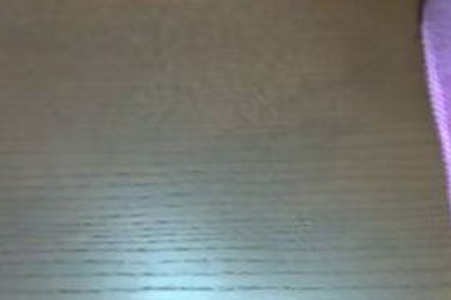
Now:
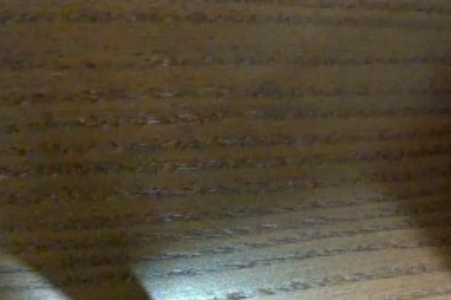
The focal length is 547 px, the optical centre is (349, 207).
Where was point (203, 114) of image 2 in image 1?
[345, 70]
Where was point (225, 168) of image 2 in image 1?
[353, 91]
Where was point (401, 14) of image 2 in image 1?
[418, 30]
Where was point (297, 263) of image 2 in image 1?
[383, 133]
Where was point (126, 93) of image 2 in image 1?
[320, 63]
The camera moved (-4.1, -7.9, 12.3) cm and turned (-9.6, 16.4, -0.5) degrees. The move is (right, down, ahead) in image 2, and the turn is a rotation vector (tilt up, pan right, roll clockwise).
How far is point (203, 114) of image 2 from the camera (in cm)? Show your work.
Same point in image 1: (345, 70)
Lens distortion: small
Without the rotation = (345, 70) rotated by (9.6, -16.4, 0.5) degrees = (180, -43)
Parallax in y = -43 - 114 = -157 px
Pixels from centre = -43 - 207 = -250 px
Depth = (focal length * move down - pixels from centre * move ahead) / parallax = (547 * (-7.9) - (-250) * 12.3) / (-157) = (-4321.3 - (-3075)) / (-157) = -1246.3 / (-157) = 7.9 cm
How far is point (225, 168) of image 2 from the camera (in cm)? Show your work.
Same point in image 1: (353, 91)
Lens distortion: small
Without the rotation = (353, 91) rotated by (9.6, -16.4, 0.5) degrees = (189, -18)
Parallax in y = -18 - 168 = -186 px
Pixels from centre = -18 - 207 = -225 px
Depth = (focal length * move down - pixels from centre * move ahead) / parallax = (547 * (-7.9) - (-225) * 12.3) / (-186) = (-4321.3 - (-2767.5)) / (-186) = -1553.8 / (-186) = 8.4 cm
